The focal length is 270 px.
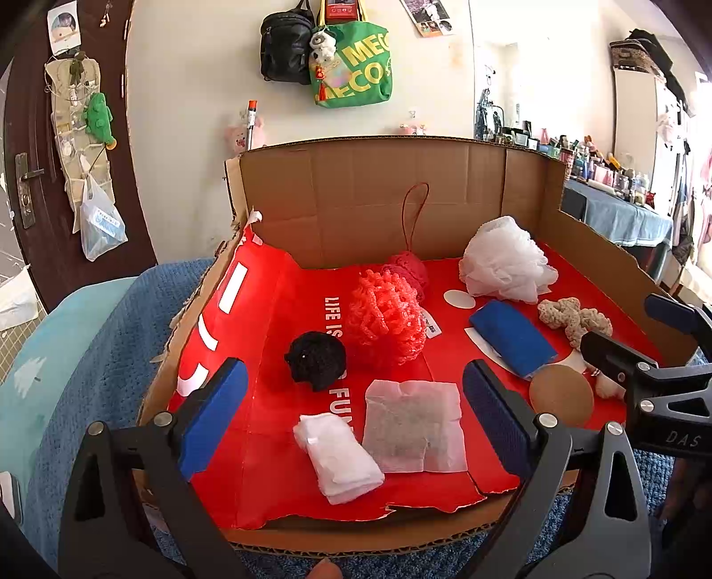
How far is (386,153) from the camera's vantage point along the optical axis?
242 mm

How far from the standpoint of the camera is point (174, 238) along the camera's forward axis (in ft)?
4.046

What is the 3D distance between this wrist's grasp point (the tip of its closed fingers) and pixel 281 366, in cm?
6.7

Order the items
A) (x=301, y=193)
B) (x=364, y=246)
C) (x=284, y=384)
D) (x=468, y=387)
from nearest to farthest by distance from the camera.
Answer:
(x=468, y=387), (x=284, y=384), (x=301, y=193), (x=364, y=246)

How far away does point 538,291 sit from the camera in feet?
0.714

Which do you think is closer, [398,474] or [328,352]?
[398,474]

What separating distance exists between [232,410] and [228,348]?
0.085m

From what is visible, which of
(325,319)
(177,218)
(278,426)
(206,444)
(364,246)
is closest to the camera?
(206,444)

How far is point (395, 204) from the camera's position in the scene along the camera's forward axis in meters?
0.270

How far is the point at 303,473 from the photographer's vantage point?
4.47 inches

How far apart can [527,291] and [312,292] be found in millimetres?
199

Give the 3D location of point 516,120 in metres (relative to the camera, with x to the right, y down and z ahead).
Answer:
(0.874, -0.878, 1.082)

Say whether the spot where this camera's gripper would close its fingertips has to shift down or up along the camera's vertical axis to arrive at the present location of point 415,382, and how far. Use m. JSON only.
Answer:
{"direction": "down", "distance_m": 0.026}

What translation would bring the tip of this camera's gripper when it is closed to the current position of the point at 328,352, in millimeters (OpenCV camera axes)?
(-14, 5, 26)

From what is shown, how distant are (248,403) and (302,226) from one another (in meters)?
0.185

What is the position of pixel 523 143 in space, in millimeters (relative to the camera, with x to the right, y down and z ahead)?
(835, -690, 1029)

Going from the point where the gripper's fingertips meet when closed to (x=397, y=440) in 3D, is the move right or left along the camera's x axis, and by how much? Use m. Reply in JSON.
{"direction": "right", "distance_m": 0.024}

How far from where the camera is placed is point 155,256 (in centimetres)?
125.4

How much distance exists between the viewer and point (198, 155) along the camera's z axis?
1.035 m

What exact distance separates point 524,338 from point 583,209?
0.857 metres

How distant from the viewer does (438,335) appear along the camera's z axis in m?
0.203

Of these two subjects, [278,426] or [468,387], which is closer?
[468,387]

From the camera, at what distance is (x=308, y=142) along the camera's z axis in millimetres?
231

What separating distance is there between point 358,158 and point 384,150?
0.086 ft

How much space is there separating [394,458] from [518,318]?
14.7 cm

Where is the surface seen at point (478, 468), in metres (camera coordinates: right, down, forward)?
(0.066, 0.097, 0.110)
